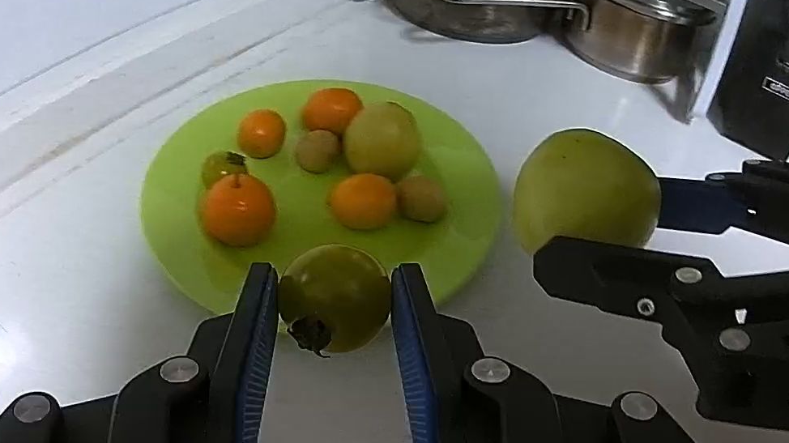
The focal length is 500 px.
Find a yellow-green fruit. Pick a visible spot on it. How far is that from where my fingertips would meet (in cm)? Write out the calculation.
Where the fingertips would meet: at (333, 280), depth ≈ 13.1 cm
Yellow-green fruit: at (382, 138), depth ≈ 29.6 cm
Forward = object depth - fingertip depth = 29.6 - 13.1 = 16.5 cm
Right of the fingertips ≈ 2.9 cm
Down from the fingertips ≈ -4.2 cm
Distance = sqrt(forward^2 + right^2 + down^2) = sqrt(16.5^2 + 2.9^2 + (-4.2)^2) = 17.3 cm
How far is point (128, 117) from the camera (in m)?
0.384
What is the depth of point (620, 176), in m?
0.127
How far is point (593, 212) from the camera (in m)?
0.127
